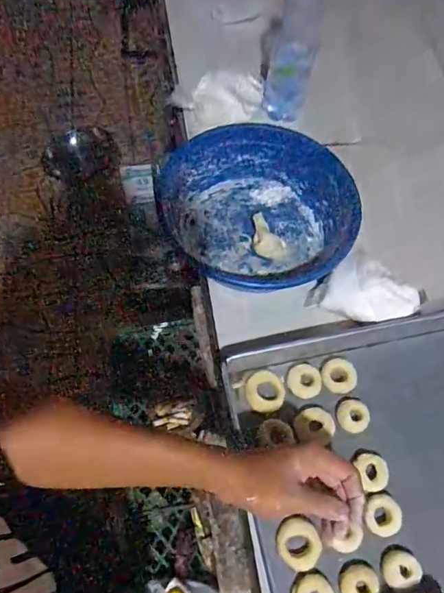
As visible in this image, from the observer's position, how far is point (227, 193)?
27.78 inches

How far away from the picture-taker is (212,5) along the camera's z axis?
0.948 meters

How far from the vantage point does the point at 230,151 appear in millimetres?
699

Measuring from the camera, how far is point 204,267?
0.638 metres

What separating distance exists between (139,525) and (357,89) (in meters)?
0.749

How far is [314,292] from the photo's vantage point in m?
0.616

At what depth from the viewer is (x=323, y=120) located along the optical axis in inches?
31.64

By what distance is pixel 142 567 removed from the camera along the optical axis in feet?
1.991

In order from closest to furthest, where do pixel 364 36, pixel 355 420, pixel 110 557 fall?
pixel 355 420 → pixel 110 557 → pixel 364 36

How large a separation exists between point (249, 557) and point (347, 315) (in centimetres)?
33.4

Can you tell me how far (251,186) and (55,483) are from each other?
492 millimetres

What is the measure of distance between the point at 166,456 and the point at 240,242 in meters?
0.346

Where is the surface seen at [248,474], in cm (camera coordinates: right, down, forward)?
(2.4, 16.5, 41.3)

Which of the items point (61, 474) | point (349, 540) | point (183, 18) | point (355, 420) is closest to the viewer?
point (61, 474)

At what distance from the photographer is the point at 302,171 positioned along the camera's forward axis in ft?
2.327

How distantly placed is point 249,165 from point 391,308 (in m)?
0.299

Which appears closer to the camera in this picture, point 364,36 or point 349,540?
point 349,540

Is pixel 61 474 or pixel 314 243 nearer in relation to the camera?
pixel 61 474

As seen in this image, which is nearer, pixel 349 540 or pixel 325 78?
pixel 349 540

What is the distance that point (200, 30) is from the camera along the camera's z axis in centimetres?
101.5

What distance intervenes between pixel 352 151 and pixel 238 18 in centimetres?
34.3

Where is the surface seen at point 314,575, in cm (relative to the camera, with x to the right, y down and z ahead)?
(9.8, 29.4, 45.7)

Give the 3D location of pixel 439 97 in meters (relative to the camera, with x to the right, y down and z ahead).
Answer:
(0.347, -0.313, 0.767)
